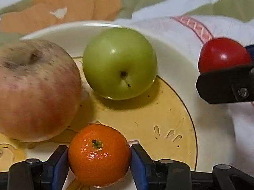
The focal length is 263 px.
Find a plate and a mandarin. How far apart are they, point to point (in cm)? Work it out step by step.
Plate: at (211, 132), depth ≈ 16.7 cm
Mandarin: at (99, 154), depth ≈ 13.3 cm
Offset across the image ≈ 7.7 cm
Depth offset = 16.7 − 13.3 = 3.4 cm
Straight-line distance = √(offset across the image² + depth offset²) = √(7.7² + 3.4²) = 8.4 cm
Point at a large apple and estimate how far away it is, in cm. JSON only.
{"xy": [28, 91], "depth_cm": 14.2}
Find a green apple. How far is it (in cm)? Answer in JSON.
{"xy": [120, 62], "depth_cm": 17.4}
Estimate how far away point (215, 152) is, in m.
0.16
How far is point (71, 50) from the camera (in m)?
0.23
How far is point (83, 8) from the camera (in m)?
0.56
